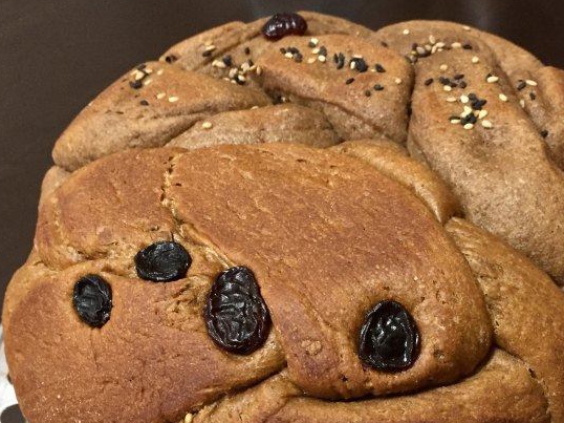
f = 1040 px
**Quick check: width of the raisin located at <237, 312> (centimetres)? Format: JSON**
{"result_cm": 1.6}

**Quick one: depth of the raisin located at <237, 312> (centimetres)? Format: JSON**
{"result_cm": 26.0}

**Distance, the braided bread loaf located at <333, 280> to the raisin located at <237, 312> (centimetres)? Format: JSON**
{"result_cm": 2.5}

